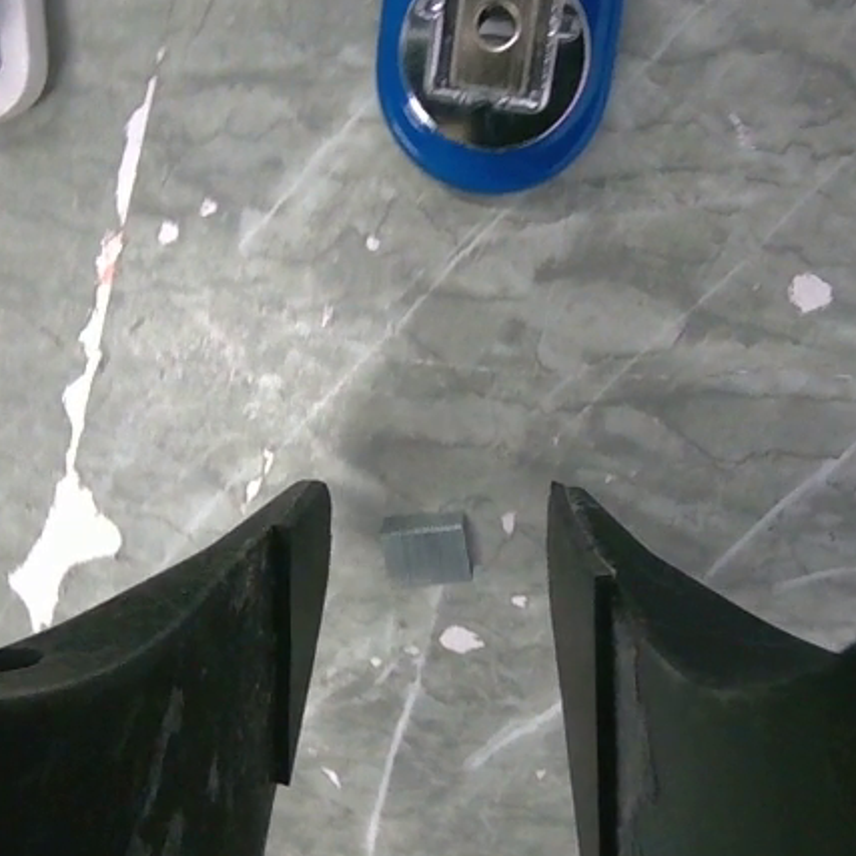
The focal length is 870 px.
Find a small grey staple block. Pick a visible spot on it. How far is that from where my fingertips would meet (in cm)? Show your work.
Where the fingertips would meet: at (437, 510), depth ≈ 14.9 cm
Small grey staple block: at (428, 560), depth ≈ 17.1 cm
Ahead = object depth - fingertip depth = 17.1 - 14.9 = 2.2 cm
Right of the fingertips ≈ -0.3 cm
Down from the fingertips ≈ 1.3 cm
Straight-line distance = sqrt(ahead^2 + right^2 + down^2) = sqrt(2.2^2 + (-0.3)^2 + 1.3^2) = 2.6 cm
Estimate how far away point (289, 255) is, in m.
0.153
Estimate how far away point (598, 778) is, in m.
0.101
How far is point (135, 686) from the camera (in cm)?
7.0
